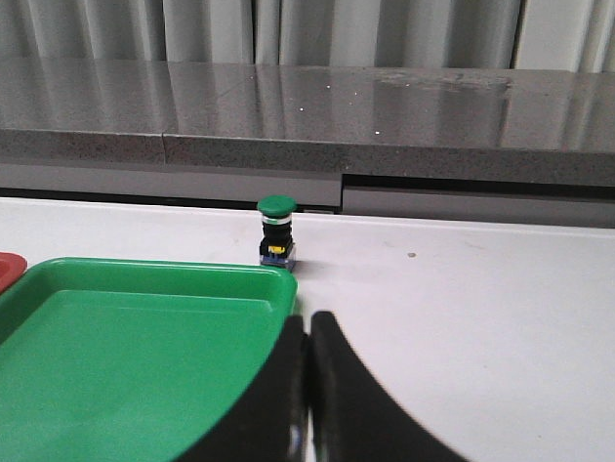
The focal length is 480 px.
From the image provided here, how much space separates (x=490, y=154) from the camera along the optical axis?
0.541 metres

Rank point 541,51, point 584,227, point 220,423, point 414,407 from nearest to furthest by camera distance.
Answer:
point 220,423 → point 414,407 → point 584,227 → point 541,51

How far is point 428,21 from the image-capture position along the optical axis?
1083 millimetres

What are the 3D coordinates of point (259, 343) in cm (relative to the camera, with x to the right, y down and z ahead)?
(-3.9, 9.2, 39.3)

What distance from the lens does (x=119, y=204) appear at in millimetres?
646

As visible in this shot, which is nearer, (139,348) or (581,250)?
(139,348)

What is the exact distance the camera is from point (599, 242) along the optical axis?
53.6cm

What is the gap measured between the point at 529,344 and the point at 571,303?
0.082m

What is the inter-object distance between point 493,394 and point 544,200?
0.311 meters

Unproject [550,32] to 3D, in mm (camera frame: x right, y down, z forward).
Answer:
(516, -422, 1012)

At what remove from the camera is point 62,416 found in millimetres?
328

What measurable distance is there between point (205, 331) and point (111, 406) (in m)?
0.093

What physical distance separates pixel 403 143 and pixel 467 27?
676mm

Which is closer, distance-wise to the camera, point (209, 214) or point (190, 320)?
point (190, 320)

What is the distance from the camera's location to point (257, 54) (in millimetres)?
1124

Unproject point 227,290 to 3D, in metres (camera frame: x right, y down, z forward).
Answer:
(-0.074, 0.055, 0.445)

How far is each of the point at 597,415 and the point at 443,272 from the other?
189mm

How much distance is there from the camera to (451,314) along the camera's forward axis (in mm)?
423

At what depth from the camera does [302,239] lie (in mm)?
549

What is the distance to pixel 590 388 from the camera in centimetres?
34.5

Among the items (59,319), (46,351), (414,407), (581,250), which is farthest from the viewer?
(581,250)

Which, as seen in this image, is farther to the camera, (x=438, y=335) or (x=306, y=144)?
(x=306, y=144)

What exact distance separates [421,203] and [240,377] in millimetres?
332
